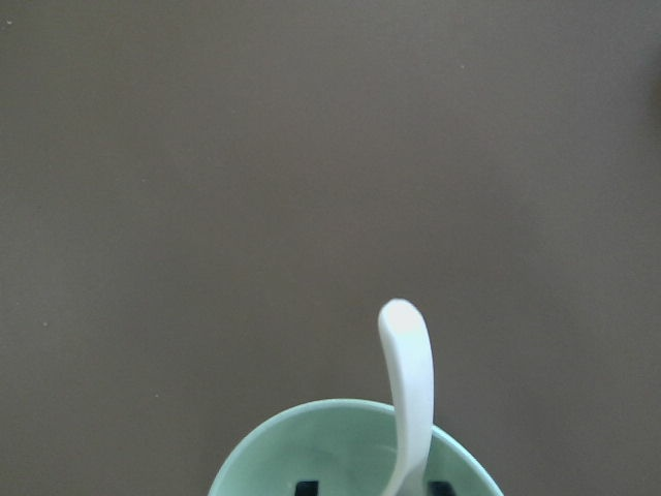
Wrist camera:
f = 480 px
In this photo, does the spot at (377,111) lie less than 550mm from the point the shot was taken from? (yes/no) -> yes
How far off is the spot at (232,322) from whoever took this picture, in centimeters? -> Around 27.0cm.
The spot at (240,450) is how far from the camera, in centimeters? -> Around 21.0cm.
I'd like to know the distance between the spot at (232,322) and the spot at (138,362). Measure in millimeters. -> approx 68mm
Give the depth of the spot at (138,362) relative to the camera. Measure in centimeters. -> Close to 28.7cm.
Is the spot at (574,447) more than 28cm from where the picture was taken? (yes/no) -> no
